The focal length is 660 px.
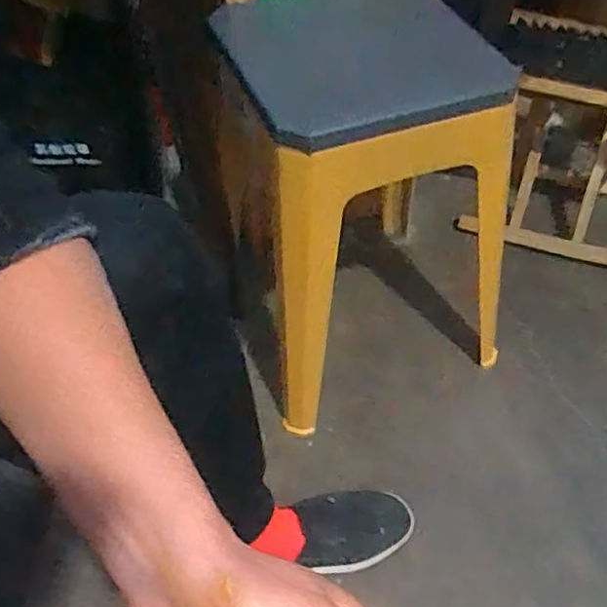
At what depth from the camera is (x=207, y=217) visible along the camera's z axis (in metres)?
0.937

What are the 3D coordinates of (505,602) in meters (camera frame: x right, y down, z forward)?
(0.257, 0.383, 0.789)

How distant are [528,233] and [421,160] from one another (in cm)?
58.4

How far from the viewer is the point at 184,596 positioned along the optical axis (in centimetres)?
31.1

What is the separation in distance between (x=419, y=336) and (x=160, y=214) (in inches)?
17.61

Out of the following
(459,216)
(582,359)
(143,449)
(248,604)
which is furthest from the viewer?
(459,216)

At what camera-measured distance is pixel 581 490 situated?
0.878 meters

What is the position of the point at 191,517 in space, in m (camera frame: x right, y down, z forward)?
(-0.056, 0.108, 0.328)

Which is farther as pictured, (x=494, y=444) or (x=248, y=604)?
(x=494, y=444)

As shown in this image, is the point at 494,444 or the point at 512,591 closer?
the point at 512,591

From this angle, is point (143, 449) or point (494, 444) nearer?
point (143, 449)

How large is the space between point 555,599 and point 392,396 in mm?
373

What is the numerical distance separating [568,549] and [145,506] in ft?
2.294

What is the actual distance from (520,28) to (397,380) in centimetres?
68.8

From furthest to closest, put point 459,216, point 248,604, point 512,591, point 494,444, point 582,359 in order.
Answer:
point 459,216 > point 582,359 > point 494,444 > point 512,591 > point 248,604

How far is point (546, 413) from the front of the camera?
97.3 cm

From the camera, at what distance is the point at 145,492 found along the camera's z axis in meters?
0.331

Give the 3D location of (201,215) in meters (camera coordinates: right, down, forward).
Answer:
(-0.137, -0.117, 0.940)

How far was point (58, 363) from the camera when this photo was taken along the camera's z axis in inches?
13.86

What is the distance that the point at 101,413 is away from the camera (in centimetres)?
34.3

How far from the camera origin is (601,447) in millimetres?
923

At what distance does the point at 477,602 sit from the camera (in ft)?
2.599

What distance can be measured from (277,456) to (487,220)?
451mm
